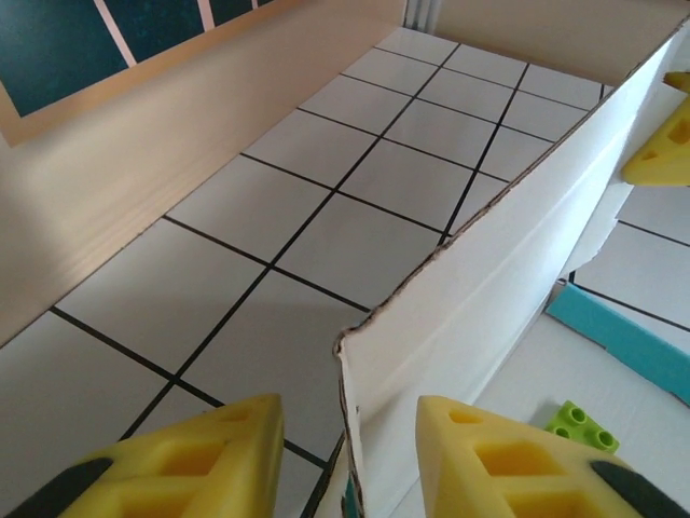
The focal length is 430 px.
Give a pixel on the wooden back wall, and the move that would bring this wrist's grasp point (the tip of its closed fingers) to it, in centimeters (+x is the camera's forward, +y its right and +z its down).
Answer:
(163, 130), offset (20.1, -12.7, -12.6)

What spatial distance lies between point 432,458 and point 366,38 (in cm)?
56.7

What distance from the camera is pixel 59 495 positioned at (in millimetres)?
56

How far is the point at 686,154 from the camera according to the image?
0.187 meters

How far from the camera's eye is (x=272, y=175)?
37.3cm

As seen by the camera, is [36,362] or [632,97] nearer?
[632,97]

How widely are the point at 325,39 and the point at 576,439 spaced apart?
42.5 cm

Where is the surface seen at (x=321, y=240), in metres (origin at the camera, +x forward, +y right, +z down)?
(0.326, -0.016, -0.016)

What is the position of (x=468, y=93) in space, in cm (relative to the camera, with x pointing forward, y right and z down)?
(51.0, 15.1, -20.2)

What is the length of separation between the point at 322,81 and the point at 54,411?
40.5 cm

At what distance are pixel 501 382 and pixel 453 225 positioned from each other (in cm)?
14.0

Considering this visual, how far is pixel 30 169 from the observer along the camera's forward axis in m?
0.222

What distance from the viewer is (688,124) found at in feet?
0.619

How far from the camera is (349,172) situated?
0.387m

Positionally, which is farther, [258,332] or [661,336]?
[661,336]

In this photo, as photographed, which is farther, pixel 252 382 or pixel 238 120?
pixel 238 120

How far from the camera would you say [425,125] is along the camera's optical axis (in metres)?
0.452

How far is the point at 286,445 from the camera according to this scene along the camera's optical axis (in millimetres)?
224
